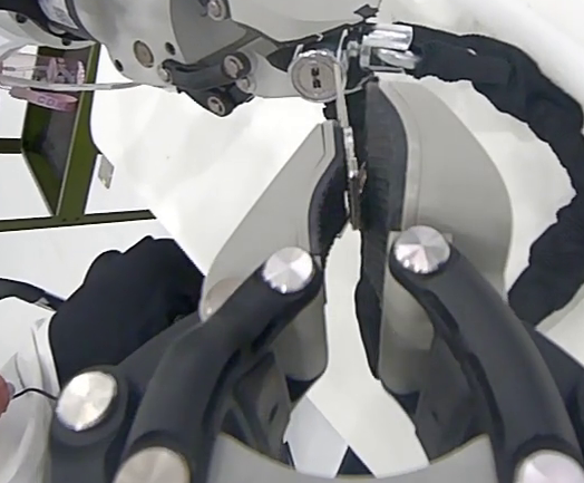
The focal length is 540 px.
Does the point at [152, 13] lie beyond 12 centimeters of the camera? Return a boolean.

True

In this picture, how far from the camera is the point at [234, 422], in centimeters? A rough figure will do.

8 centimeters

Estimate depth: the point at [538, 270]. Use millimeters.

234 millimeters

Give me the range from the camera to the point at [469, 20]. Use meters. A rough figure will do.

0.26 meters

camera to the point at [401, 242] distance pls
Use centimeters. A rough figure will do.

9 centimeters

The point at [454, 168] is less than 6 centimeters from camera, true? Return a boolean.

False

